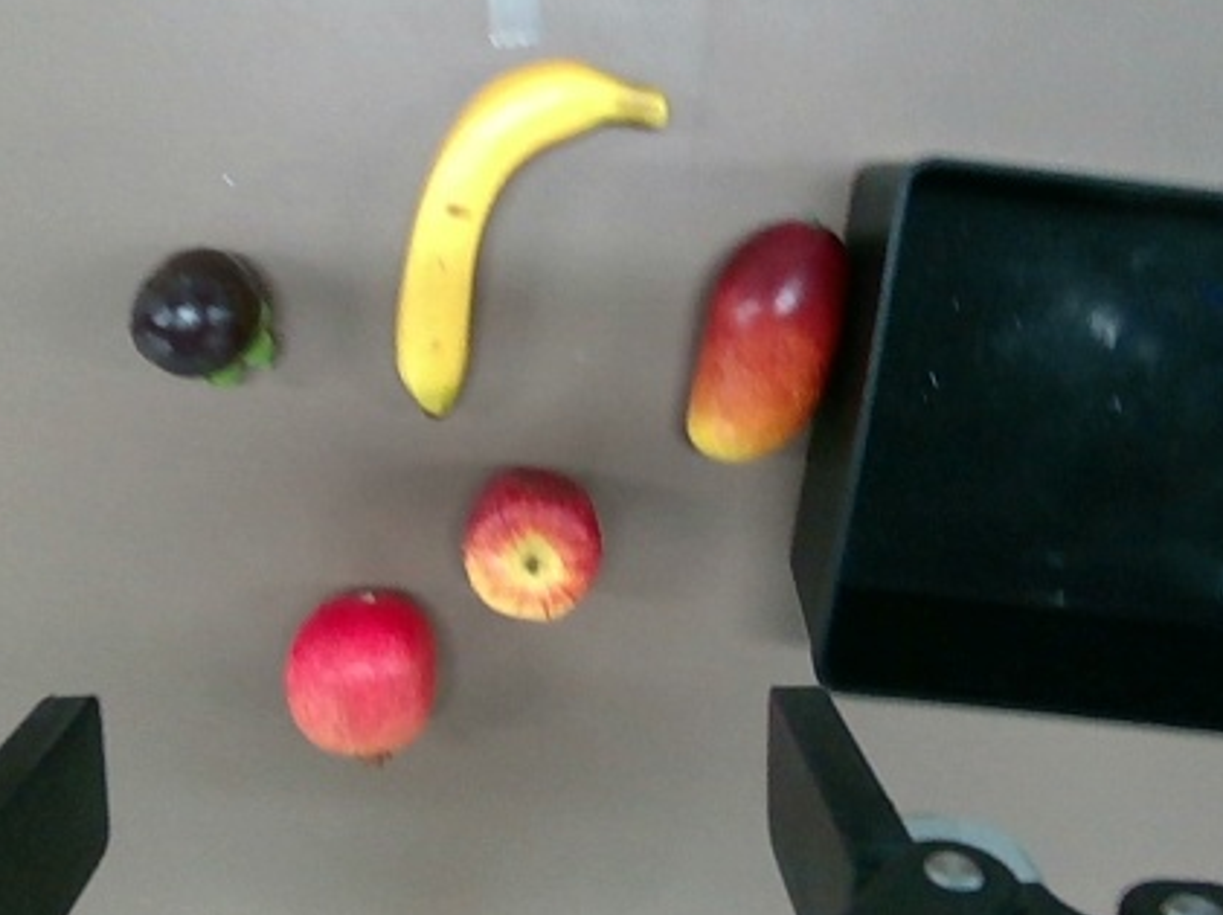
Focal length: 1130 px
Prompt: The red-yellow apple @ [361, 663] width? Use a full sentence.
Response: Side to side, the width of the red-yellow apple @ [361, 663] is about 7 centimetres.

